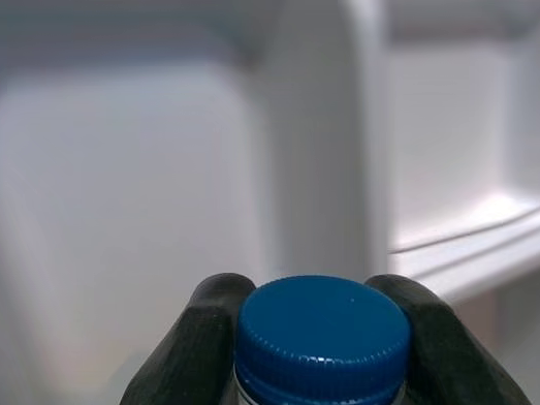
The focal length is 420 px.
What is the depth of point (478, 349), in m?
0.067
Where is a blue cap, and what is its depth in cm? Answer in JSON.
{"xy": [323, 346], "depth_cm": 6.4}
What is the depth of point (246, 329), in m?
0.068
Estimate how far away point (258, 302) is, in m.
0.075
